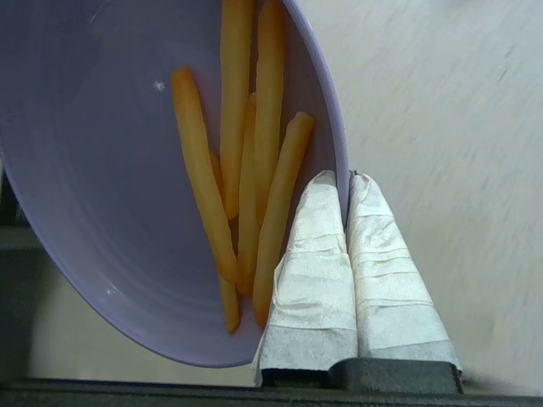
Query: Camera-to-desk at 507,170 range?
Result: That's 22.9 centimetres.
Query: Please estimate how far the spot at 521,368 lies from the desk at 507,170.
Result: Straight line: 12.8 centimetres.
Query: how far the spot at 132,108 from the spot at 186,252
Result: It's about 8.1 centimetres.
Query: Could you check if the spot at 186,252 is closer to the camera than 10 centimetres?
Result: no
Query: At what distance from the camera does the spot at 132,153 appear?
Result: Around 20.5 centimetres.
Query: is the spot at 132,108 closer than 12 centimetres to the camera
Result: no
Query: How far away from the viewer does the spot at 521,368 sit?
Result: The spot at 521,368 sits about 21.5 centimetres away.
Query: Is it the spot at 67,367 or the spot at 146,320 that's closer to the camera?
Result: The spot at 146,320 is closer to the camera.
